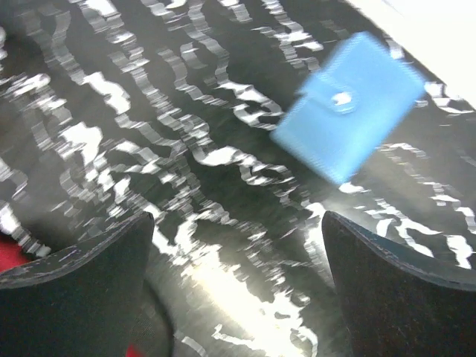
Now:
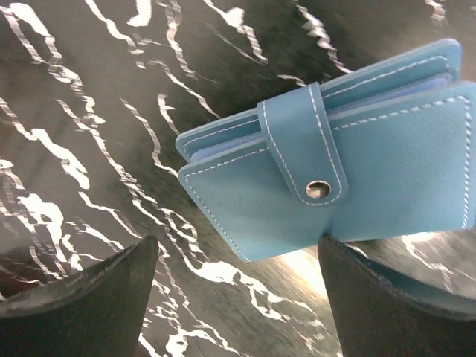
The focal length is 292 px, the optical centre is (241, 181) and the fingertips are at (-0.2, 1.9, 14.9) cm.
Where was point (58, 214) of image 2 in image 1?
[98, 136]
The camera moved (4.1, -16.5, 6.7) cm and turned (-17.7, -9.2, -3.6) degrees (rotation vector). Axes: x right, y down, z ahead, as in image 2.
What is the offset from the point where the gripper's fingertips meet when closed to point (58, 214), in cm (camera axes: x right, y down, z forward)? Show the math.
Match in image 1: (98, 136)
Lens distortion: small
With the camera's turn undone = (98, 136) rotated by (17.7, 9.2, 3.6) degrees = (147, 34)
Disparity in y = 34 - 214 = -180 px
Pixels from centre = 34 - 181 = -147 px
Depth = (focal length · move down - pixels from centre · move ahead) / disparity = (292 · (-16.5) - (-147) · 6.7) / (-180) = (-4818 - (-984.9)) / (-180) = -3833.1 / (-180) = 21.3 cm
Right of the camera ≈ -13.5 cm
Down from the camera ≈ 2.4 cm
From the fingertips = (right, down, depth) - fingertips = (-13.5, 2.4, 21.3) - (-0.2, 1.9, 14.9) = (-13.3, 0.5, 6.4) cm
Between the fingers? no
